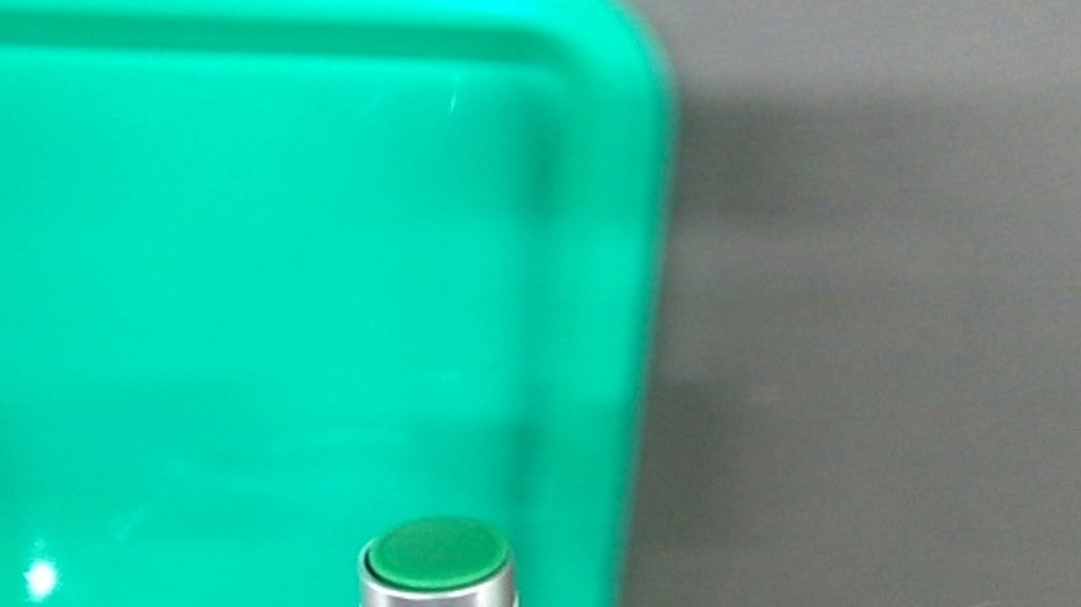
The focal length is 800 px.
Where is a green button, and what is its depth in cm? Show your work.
Pixel: (433, 554)
Opposite edges: (368, 554), (507, 554)
Apparent size = 507 - 368 = 139 px
Actual size ≈ 2.5 cm
Distance from the camera = focal length * actual size / apparent size = 800 * 2.5 / 139 = 14.4 cm
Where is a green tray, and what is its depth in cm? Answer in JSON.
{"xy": [251, 259], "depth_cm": 24.3}
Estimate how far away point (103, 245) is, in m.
0.243
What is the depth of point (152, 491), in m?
0.285
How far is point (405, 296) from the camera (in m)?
0.247
